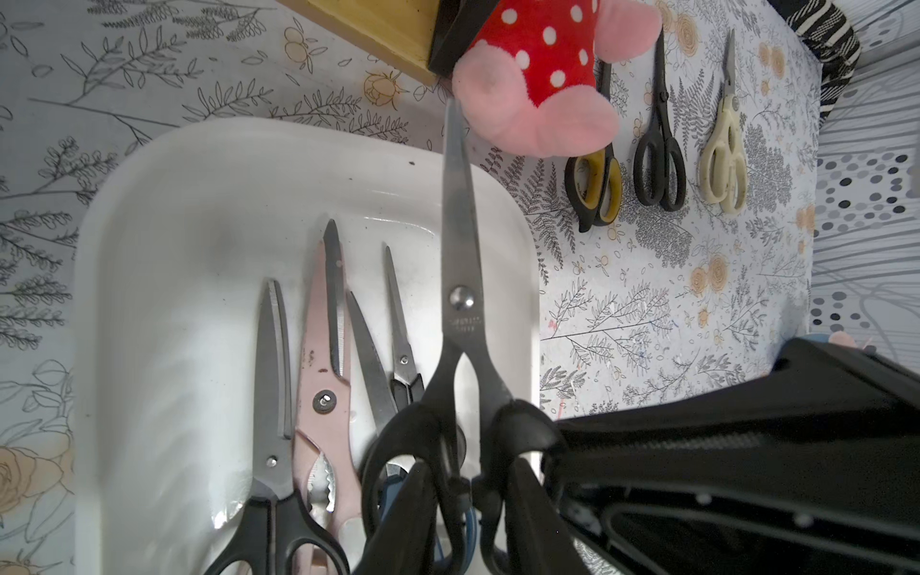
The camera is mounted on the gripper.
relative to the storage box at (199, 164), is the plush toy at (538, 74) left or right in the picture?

Right.

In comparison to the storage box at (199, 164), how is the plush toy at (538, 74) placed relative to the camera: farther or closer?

Farther.

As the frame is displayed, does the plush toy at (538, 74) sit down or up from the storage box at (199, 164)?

Up.

